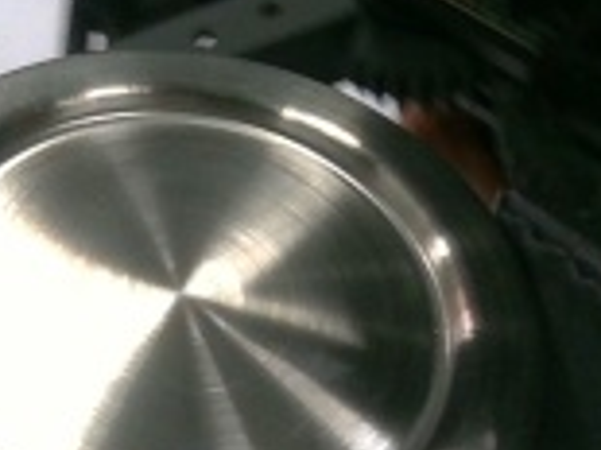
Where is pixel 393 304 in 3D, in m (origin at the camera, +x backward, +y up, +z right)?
(-0.092, -0.008, 0.009)

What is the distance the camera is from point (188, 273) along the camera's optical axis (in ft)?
0.29

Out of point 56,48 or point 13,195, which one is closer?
point 13,195

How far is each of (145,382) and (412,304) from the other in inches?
1.18

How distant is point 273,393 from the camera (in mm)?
82

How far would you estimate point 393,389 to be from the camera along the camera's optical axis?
8.6cm

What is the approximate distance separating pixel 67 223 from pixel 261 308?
0.02 metres

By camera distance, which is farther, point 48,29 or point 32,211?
point 48,29

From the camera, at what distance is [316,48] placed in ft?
0.52

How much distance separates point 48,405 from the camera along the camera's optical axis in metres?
0.07

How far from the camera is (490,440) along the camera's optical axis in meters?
0.09

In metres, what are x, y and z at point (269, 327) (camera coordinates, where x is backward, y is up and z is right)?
(-0.086, -0.010, -0.003)

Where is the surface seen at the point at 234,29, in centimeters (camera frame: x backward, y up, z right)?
(-15.6, 3.5, -1.2)

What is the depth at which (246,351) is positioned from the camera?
84mm

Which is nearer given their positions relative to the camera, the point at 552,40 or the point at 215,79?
the point at 215,79

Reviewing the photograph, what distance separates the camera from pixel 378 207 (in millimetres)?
100

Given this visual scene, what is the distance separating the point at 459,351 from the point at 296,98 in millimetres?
36

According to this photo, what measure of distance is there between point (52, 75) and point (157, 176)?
0.02 meters

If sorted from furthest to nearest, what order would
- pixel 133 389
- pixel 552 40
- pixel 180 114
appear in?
1. pixel 552 40
2. pixel 180 114
3. pixel 133 389

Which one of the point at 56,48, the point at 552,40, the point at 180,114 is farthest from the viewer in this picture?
the point at 56,48

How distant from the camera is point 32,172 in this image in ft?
0.30

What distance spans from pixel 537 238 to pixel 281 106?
0.106ft

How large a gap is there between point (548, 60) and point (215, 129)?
0.06 meters
